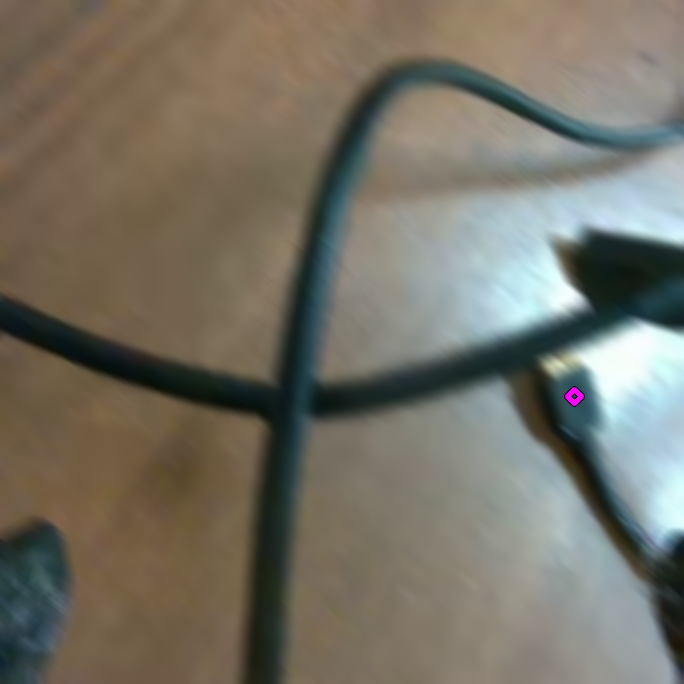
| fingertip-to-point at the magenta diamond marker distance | 10.9 cm |
